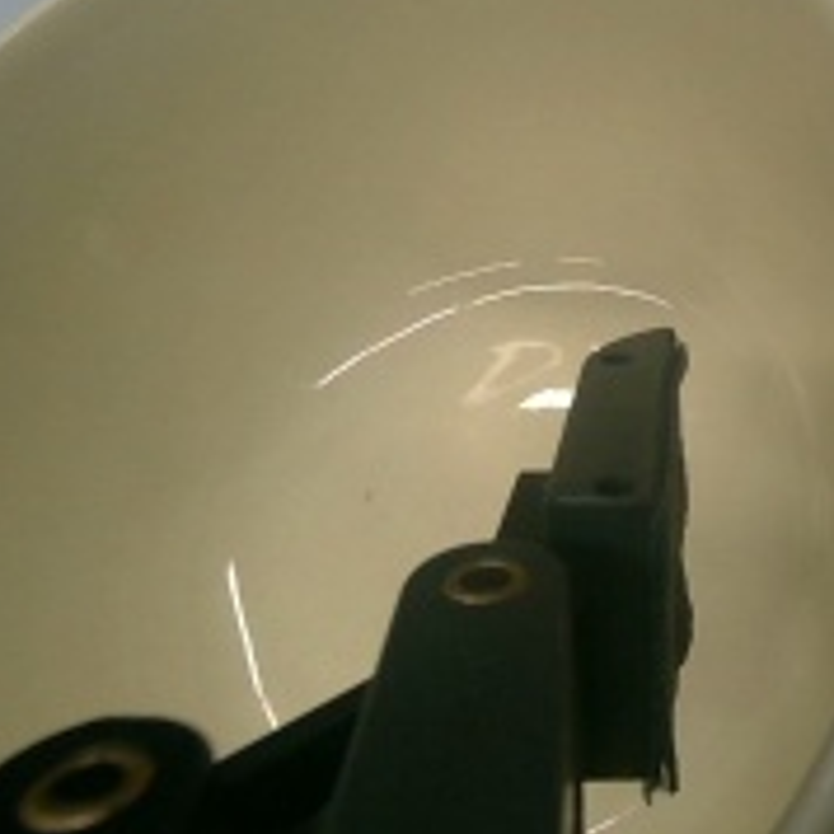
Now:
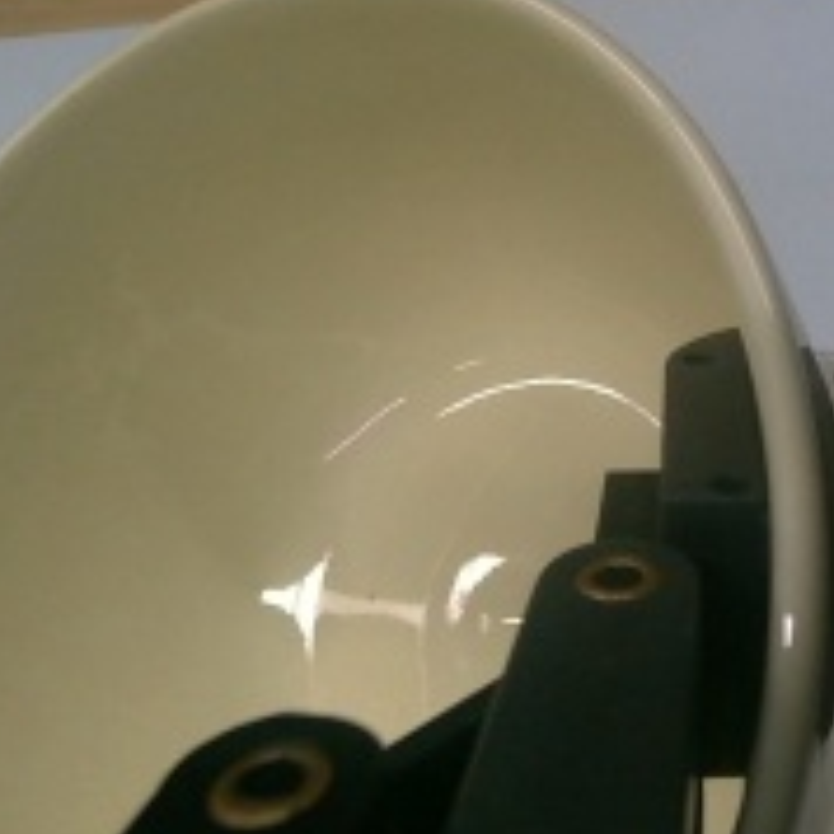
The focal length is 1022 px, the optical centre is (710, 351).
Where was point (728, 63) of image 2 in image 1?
out of view
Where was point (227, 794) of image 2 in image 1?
on the gripper
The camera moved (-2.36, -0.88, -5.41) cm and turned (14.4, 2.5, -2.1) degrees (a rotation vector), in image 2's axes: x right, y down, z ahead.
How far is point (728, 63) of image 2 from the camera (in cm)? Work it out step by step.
In image 1: out of view, so can't triangulate
Estimated depth ≈ 32.1 cm
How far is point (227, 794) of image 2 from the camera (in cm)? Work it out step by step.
In image 1: it moves with the camera, so can't triangulate
Estimated depth ≈ 5.5 cm
